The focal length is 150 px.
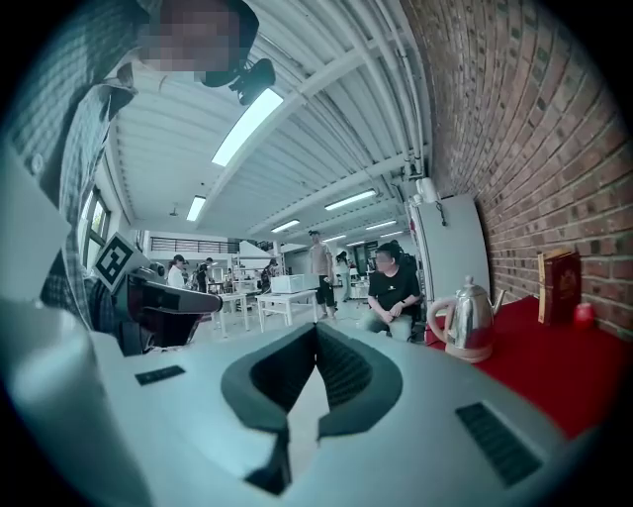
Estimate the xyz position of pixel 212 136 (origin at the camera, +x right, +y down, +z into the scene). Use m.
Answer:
(-1.356, -1.517, 1.441)

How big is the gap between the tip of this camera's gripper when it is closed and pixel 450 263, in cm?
136.7

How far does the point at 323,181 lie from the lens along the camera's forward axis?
3002 mm

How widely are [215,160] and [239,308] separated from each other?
151.63 inches

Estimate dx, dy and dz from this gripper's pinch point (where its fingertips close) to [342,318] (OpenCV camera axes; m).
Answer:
(0.562, 1.307, 2.770)

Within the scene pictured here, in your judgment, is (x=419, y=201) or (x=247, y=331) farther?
(x=247, y=331)

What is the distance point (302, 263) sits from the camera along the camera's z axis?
4.32m

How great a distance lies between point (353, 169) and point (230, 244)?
394.1cm

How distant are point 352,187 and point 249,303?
13.547ft

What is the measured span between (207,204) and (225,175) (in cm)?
107.4

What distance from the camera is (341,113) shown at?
147.3 centimetres

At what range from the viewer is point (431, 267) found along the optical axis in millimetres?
1039

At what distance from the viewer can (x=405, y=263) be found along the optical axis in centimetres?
135.3

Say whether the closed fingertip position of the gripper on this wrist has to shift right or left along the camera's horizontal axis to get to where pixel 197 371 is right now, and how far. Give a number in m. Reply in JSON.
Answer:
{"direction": "left", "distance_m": 0.043}

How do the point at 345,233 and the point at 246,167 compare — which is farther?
the point at 345,233

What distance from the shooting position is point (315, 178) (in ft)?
9.40

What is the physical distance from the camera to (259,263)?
3991mm

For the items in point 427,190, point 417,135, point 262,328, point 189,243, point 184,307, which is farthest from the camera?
point 189,243

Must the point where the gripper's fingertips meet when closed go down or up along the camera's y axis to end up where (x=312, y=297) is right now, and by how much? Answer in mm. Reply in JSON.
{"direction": "down", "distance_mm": 601}

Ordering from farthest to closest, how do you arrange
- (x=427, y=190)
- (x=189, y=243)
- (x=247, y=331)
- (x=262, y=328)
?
(x=189, y=243) > (x=247, y=331) > (x=262, y=328) > (x=427, y=190)

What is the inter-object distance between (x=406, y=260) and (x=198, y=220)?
4423 mm

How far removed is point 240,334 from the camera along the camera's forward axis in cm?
242.0

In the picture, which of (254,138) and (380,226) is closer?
(254,138)

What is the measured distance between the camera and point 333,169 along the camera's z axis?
8.704 ft

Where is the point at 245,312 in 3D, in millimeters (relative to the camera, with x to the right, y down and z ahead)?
(-1375, 1201, 2685)

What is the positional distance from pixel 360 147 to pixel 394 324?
2.50 meters

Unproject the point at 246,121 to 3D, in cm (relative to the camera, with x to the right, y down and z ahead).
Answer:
(-66.1, -125.4, 109.5)
